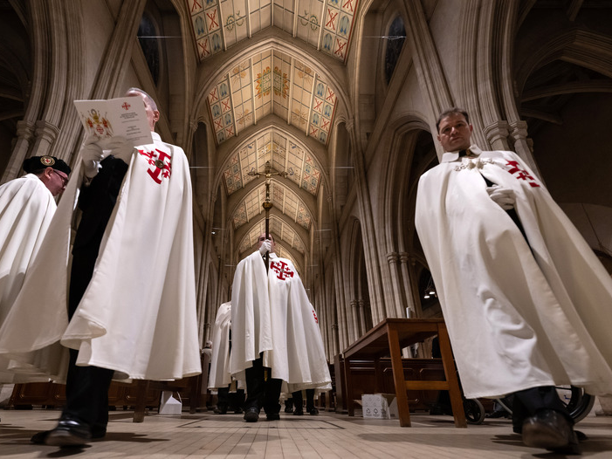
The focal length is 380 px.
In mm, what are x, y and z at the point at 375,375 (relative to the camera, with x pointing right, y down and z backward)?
(985, 2102, -5512)

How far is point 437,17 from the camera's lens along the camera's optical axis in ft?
23.9

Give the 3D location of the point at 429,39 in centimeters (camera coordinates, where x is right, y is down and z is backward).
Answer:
(228, -354, -724)

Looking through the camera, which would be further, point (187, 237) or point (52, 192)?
point (52, 192)

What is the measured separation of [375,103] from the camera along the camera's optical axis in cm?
1181

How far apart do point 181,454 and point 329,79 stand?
509 inches

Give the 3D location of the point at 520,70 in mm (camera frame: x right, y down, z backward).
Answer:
(3904, -2923, -7280)

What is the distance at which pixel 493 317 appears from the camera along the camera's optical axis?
1.57m

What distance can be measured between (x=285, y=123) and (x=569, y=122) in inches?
395

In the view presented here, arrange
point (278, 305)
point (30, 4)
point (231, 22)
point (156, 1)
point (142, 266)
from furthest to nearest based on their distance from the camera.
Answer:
point (231, 22)
point (156, 1)
point (30, 4)
point (278, 305)
point (142, 266)

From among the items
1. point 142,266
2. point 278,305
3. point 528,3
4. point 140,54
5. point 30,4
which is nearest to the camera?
point 142,266

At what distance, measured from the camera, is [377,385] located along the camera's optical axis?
5.18m

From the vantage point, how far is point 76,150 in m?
5.15

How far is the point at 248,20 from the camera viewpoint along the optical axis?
12.4m

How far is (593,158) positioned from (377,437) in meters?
11.9

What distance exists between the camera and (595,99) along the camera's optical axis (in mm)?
10833

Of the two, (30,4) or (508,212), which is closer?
(508,212)

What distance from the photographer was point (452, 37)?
660cm

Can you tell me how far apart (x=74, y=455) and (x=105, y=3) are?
25.3 ft

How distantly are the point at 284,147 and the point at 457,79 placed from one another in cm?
1228

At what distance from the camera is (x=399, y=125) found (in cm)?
962

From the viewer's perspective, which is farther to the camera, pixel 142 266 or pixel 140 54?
pixel 140 54

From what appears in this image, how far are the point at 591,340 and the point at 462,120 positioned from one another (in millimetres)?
1257
